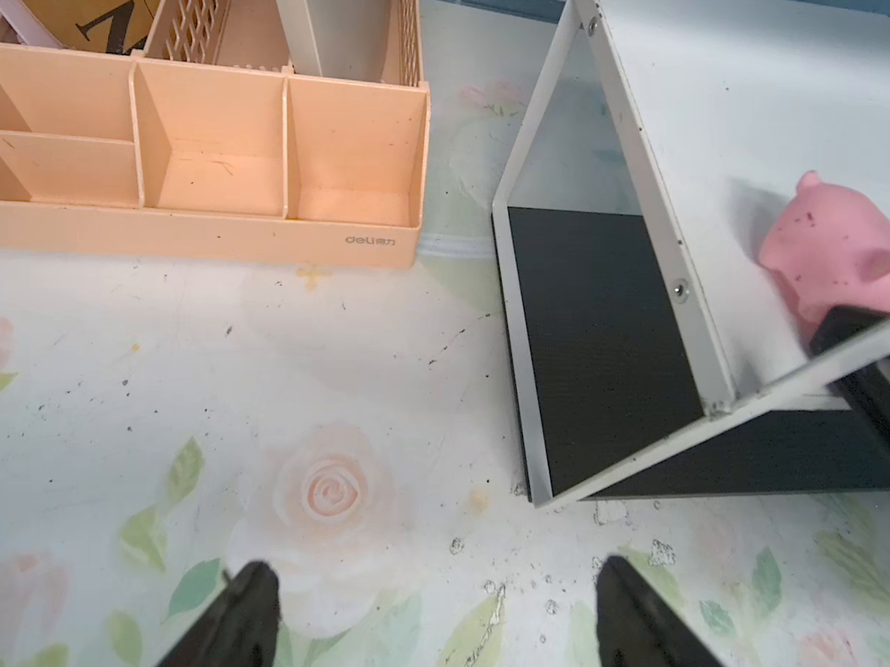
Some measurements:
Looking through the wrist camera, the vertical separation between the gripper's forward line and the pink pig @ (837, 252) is 4 centimeters up.
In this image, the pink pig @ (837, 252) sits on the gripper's right.
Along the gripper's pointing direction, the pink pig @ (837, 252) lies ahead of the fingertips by 6 centimeters.
